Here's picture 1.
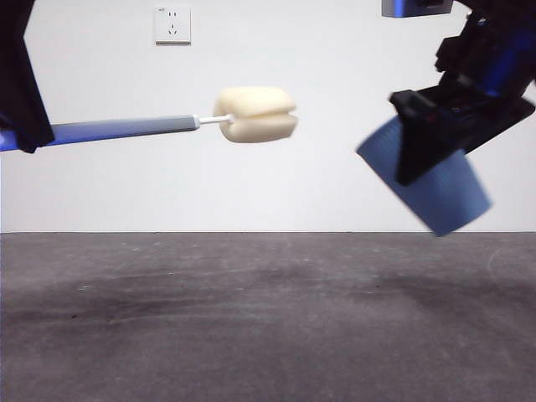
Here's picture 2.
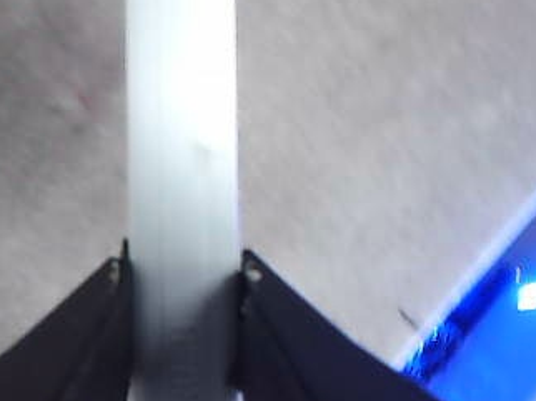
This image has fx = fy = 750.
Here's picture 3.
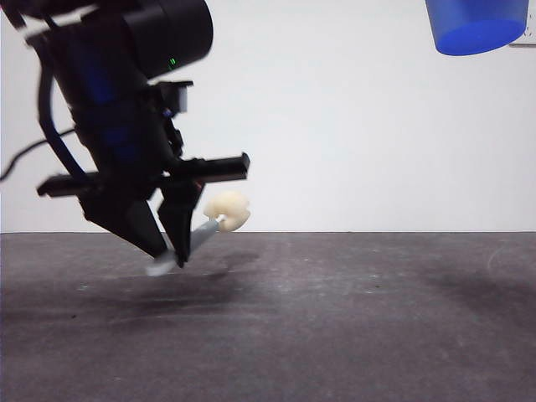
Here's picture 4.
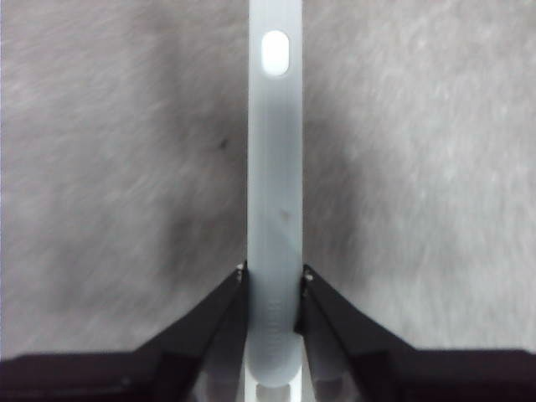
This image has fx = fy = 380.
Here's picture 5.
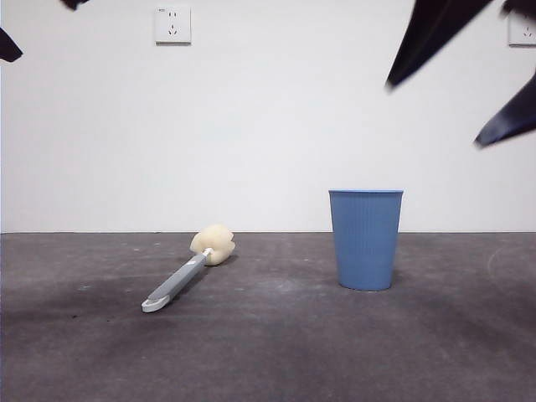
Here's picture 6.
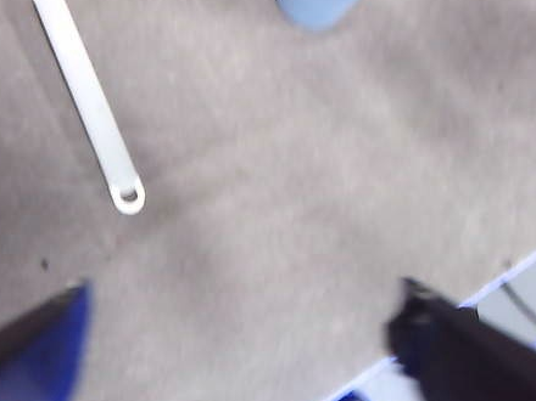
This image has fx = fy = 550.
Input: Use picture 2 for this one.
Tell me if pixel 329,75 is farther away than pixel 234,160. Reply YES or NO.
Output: YES
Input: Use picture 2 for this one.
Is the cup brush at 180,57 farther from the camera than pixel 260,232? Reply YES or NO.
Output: NO
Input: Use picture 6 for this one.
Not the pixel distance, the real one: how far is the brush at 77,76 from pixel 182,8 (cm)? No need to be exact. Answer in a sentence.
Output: The brush at 77,76 and pixel 182,8 are 11 cm apart.
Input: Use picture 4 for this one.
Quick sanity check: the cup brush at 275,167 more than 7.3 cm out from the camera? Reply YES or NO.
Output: YES
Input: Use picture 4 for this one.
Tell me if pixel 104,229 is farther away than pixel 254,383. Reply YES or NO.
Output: YES
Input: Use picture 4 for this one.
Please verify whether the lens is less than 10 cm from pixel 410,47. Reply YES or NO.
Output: NO
